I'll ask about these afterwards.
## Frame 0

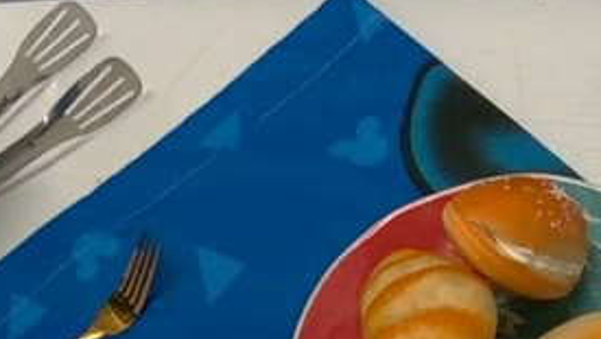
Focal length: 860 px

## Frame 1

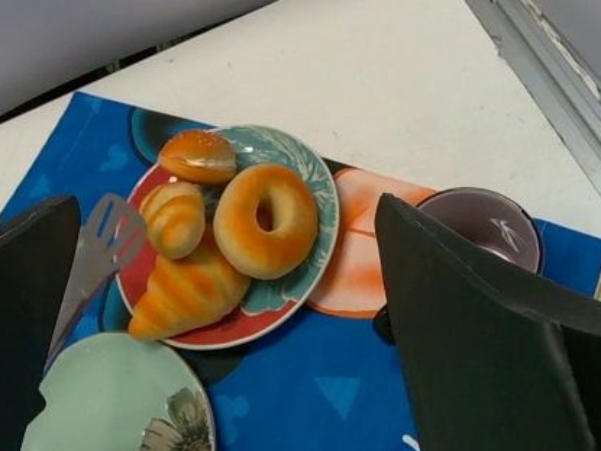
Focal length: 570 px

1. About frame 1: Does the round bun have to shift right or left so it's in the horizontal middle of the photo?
Right
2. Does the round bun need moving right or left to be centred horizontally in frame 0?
Left
